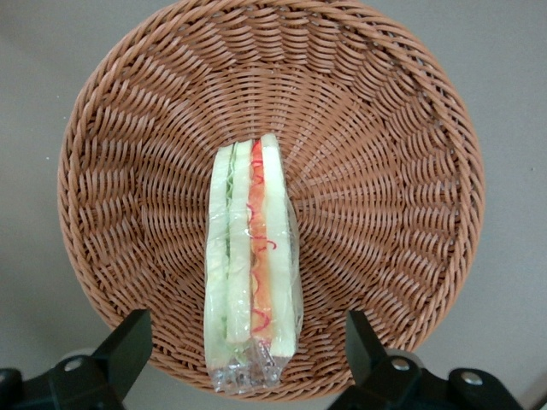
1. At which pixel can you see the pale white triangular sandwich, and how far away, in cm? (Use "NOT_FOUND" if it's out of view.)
(252, 264), 18.8 centimeters
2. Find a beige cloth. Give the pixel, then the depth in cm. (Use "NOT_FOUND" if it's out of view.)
NOT_FOUND
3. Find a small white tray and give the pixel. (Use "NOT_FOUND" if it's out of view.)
NOT_FOUND
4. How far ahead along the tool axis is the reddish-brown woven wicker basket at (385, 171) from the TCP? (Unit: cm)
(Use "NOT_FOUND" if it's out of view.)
Approx. 10.5 centimeters
